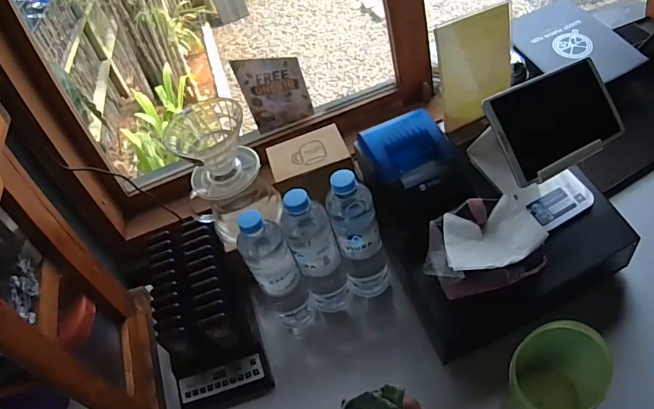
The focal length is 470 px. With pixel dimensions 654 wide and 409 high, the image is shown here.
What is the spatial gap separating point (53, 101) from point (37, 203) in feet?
0.775

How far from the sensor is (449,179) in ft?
2.128

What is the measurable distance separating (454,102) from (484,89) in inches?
2.55

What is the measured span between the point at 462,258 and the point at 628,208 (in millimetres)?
396

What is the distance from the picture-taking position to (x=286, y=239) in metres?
0.634

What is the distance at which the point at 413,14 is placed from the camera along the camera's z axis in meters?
0.812

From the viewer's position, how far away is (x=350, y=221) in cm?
63.9

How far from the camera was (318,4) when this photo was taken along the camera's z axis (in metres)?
4.065

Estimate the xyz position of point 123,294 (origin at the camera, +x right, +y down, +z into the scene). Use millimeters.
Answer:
(-353, 163, 761)

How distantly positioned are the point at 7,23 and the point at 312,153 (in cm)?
52.8

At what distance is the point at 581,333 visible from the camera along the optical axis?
482 mm

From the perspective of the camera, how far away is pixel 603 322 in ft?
1.926

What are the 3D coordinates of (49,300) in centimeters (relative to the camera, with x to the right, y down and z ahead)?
(-36.2, 13.4, 53.7)

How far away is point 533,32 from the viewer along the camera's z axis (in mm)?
991

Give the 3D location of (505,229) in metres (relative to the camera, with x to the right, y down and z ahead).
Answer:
(0.236, 0.036, 0.595)

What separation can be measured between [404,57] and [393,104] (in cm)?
10.9

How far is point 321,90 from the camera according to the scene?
10.152 ft

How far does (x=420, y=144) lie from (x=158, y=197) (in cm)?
47.2
